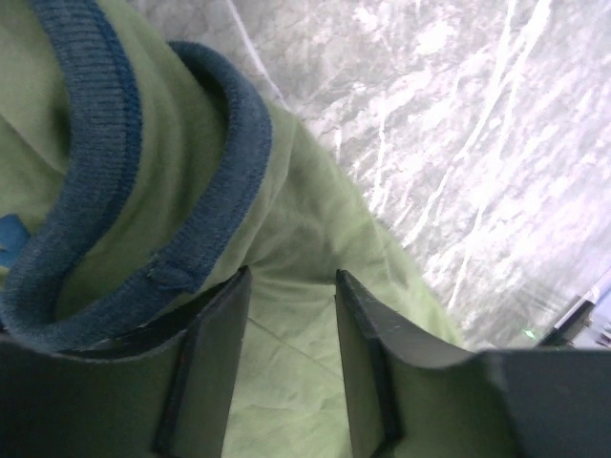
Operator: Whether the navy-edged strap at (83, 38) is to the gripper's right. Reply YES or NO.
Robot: NO
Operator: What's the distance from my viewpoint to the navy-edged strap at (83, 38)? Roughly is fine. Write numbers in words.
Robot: three inches
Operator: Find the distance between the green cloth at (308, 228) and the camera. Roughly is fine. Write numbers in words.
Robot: six inches
